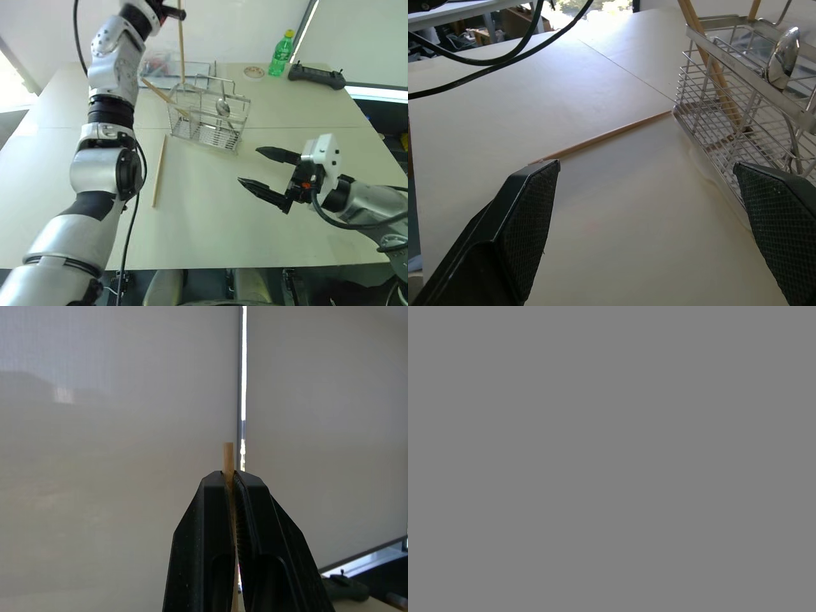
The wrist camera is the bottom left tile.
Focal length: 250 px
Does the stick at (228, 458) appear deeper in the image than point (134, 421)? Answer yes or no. no
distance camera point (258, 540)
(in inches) 2.5in
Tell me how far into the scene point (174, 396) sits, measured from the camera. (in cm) 51.5cm
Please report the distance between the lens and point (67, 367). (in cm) 41.9cm
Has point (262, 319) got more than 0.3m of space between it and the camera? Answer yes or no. yes
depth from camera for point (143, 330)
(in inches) 18.5in
